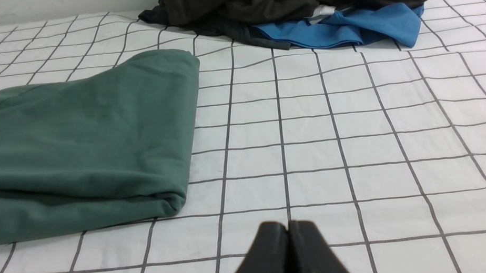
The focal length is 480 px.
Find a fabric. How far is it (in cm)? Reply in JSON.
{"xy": [361, 27], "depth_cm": 55.1}
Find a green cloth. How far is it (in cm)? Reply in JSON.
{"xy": [57, 158], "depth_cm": 37.8}
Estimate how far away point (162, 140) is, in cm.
39.4
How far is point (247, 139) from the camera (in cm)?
42.2
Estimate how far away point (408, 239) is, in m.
0.31
